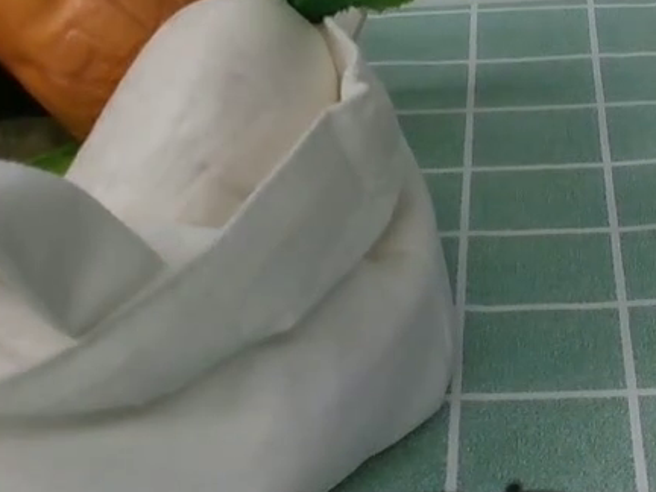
### Distance from camera to the spot at (277, 107): does it exceed 80cm? Yes or no?
No.

### Check whether the spot at (138, 239) lies at a greater depth than the spot at (96, 64). Yes or no?
No.

### Looking at this photo, would you say the spot at (421, 29) is nearer to the camera than the spot at (251, 184)? Yes or no?
No.

### What's the depth of the spot at (567, 444) in this frame? Tell me briefly.
Maybe 35.2cm.

### I'd like the distance from the camera to the spot at (295, 286). Tell me briefly.
31.6cm or so.

### Measure the spot at (251, 184) to the spot at (421, 29), straight line. Tell me briefly.
24.2cm

